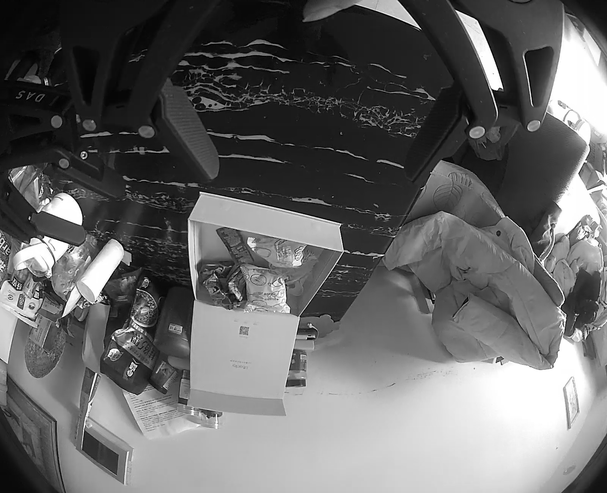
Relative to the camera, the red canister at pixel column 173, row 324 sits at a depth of 41.7 cm.
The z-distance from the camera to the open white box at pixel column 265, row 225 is 31.1 cm.
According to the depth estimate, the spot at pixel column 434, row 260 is 79.0 cm from the camera.
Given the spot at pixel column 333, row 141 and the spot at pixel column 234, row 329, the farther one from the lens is the spot at pixel column 234, row 329.
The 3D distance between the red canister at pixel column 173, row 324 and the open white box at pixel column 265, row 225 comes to 31.8 cm.
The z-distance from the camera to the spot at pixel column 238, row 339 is 44.7 cm.
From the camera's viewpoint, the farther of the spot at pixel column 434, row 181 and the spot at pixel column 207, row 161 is the spot at pixel column 434, row 181.
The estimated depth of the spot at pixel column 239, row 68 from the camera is 19.0 cm.
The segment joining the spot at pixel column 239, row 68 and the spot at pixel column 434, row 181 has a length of 63.3 cm.
